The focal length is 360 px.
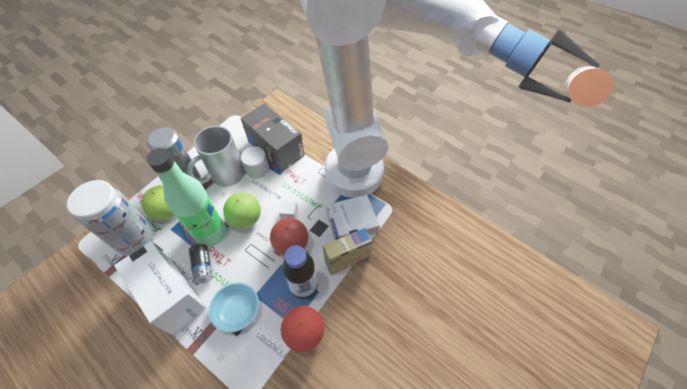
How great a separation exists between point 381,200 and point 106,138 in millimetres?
1523

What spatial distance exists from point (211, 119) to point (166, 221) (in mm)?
1145

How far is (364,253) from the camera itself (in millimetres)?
629

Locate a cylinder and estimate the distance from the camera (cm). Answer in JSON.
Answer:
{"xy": [254, 162], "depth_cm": 72.1}

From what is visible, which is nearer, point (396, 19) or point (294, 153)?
point (396, 19)

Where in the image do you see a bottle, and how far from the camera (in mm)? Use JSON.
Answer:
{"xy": [589, 86], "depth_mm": 646}

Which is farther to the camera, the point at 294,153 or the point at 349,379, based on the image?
the point at 294,153

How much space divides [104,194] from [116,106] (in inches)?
58.84

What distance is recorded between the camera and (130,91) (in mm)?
1838

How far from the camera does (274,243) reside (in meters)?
0.624

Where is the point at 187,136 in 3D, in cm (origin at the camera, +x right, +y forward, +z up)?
(-72.1, 167.5, 26.8)

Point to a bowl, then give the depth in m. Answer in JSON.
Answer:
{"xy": [233, 307], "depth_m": 0.610}

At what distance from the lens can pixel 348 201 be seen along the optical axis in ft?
2.273

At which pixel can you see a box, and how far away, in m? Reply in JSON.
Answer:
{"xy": [347, 251], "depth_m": 0.589}

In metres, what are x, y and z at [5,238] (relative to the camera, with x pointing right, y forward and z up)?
(-1.305, 1.397, -0.170)

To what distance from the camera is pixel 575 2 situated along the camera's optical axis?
226.2 cm

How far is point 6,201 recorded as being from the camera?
1470 millimetres

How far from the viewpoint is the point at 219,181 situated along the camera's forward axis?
730 millimetres

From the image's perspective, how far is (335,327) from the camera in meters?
0.598

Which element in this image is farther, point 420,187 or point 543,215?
point 543,215

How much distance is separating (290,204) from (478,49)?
514mm
